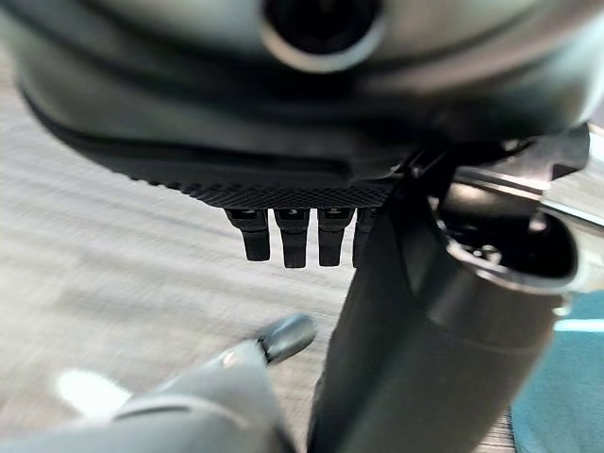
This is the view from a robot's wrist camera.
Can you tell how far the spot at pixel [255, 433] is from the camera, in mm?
282

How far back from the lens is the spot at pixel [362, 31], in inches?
1.6

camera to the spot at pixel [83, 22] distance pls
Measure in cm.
3.9

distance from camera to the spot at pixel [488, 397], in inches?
2.5

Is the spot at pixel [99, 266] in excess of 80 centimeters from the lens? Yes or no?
No.

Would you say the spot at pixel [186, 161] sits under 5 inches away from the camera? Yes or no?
Yes.

